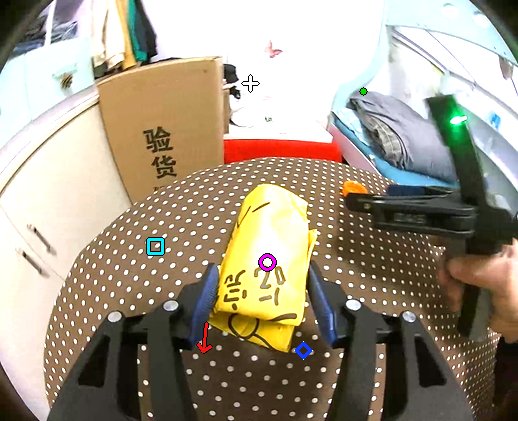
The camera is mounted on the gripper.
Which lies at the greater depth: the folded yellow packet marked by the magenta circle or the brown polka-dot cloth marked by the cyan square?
brown polka-dot cloth

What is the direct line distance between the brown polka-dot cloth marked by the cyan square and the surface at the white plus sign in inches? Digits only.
50.3

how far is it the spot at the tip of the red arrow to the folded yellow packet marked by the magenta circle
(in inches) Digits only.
2.9

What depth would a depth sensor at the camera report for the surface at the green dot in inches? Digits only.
43.5

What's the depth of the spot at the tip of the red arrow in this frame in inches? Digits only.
4.1

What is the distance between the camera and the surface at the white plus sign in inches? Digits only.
42.4

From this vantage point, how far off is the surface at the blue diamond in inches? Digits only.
4.3

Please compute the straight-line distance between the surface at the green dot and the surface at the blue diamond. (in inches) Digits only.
62.9

